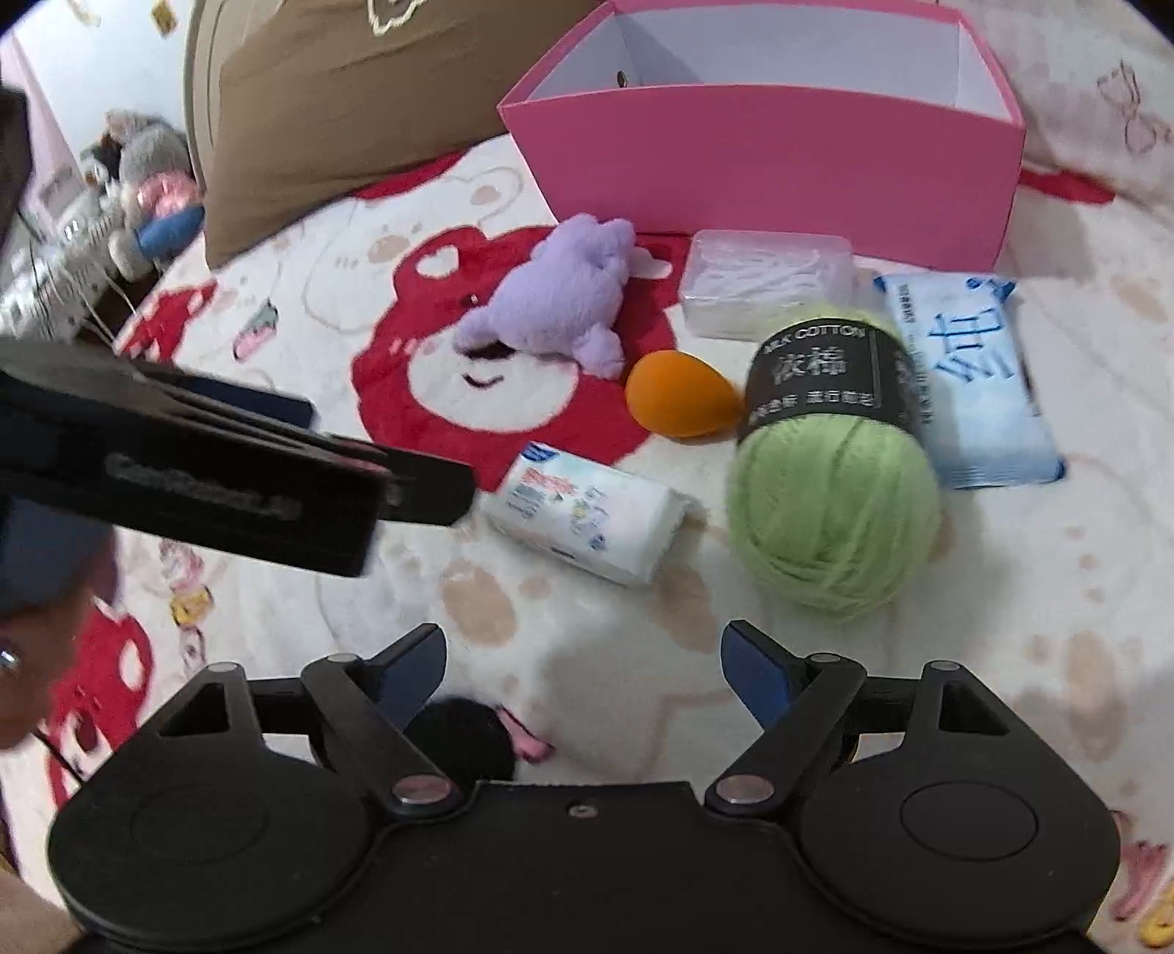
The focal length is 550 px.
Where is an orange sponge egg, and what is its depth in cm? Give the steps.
Pixel: (679, 395)
Edges: (670, 440), (698, 358)
Size in pixels = √((698 - 670)² + (440 - 358)²) = 87 px
Physical size ≈ 4.2 cm
Distance = focal length × physical size / size in pixels = 550 × 4.2 / 87 = 26.6 cm
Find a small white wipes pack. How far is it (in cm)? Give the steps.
Pixel: (588, 518)
Edges: (564, 561), (607, 466)
Size in pixels = √((607 - 564)² + (561 - 466)²) = 104 px
Physical size ≈ 4.8 cm
Distance = focal length × physical size / size in pixels = 550 × 4.8 / 104 = 25.4 cm
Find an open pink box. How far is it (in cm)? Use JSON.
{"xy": [778, 169], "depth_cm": 24.2}
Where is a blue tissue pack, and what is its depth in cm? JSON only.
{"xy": [968, 382], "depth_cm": 20.4}
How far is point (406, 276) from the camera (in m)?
0.408
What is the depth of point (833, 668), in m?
0.089
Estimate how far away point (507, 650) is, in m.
0.237
